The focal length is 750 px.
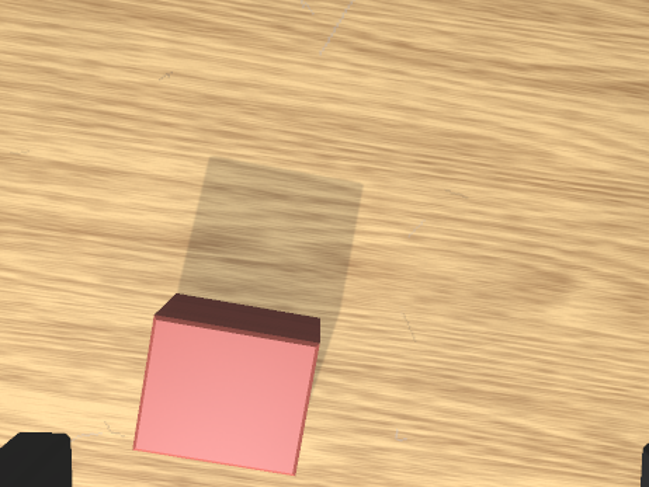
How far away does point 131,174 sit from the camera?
0.213 meters

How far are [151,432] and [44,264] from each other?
61mm

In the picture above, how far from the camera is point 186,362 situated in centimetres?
18.9

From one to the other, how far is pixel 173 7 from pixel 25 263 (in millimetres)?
84

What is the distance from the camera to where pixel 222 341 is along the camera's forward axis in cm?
18.8

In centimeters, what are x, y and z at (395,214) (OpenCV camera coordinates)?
(2.0, -0.9, 21.5)

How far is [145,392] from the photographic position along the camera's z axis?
0.190 metres

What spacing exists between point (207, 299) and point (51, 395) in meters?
0.054

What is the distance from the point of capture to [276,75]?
0.689 feet

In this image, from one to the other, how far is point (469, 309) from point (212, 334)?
0.252ft

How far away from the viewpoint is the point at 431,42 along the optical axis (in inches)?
8.23

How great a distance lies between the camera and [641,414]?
22.2 cm

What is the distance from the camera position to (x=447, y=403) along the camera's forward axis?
222 millimetres

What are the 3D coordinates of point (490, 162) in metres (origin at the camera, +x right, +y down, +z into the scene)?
(0.048, -0.023, 0.213)
